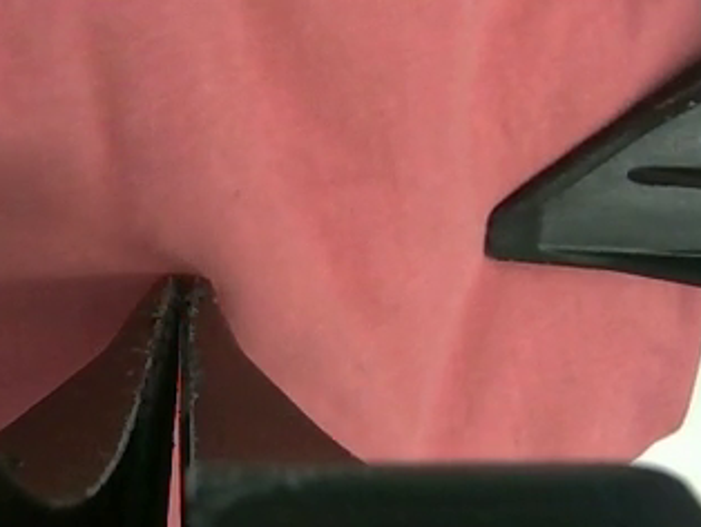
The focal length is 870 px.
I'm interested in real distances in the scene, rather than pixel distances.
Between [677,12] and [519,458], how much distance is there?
0.361 feet

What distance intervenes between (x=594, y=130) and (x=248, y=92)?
0.090 metres

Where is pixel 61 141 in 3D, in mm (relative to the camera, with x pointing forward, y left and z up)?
(126, 44, 18)

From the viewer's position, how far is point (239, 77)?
0.143m

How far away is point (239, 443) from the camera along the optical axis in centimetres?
8.6

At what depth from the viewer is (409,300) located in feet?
0.607

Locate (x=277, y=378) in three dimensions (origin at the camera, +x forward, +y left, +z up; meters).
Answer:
(0.168, 0.014, -0.022)

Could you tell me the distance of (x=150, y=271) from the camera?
0.477 ft

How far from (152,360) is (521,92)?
0.108 m

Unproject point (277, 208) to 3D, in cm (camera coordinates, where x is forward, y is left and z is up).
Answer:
(15.5, 1.3, 1.0)

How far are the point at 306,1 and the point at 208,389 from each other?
77mm

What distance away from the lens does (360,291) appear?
175 mm

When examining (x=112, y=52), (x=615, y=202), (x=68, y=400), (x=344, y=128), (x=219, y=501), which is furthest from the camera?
(x=615, y=202)

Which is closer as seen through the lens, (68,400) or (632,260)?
(68,400)

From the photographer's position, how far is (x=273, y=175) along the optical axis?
0.153 meters

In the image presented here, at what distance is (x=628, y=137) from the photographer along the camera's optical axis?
198 millimetres

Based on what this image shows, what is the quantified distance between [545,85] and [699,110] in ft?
0.111

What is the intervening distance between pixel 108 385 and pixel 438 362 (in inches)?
4.23

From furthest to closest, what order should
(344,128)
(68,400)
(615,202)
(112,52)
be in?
(615,202) > (344,128) > (112,52) > (68,400)

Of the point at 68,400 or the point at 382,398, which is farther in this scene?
the point at 382,398

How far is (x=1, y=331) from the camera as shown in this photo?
0.446 feet

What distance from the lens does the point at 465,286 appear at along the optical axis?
19.7cm

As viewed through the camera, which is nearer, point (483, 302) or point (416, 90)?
point (416, 90)
